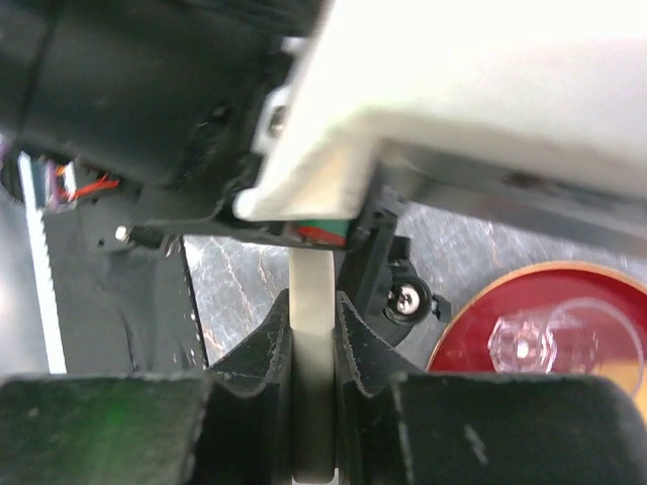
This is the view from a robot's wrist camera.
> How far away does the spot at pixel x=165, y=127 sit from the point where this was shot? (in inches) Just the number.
3
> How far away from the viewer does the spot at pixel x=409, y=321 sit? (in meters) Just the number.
0.20
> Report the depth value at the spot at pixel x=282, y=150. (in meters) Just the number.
0.06
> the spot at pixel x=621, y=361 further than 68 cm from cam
No
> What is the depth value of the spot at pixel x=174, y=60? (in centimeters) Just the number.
7
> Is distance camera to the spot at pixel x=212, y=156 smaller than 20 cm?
Yes
